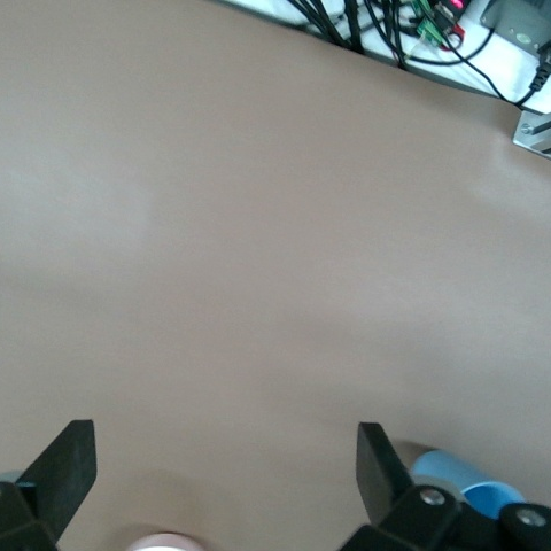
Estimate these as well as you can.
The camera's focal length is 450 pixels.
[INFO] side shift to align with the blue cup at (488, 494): right: 243mm
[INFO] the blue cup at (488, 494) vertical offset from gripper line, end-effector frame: down: 174mm
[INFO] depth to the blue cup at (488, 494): 439mm
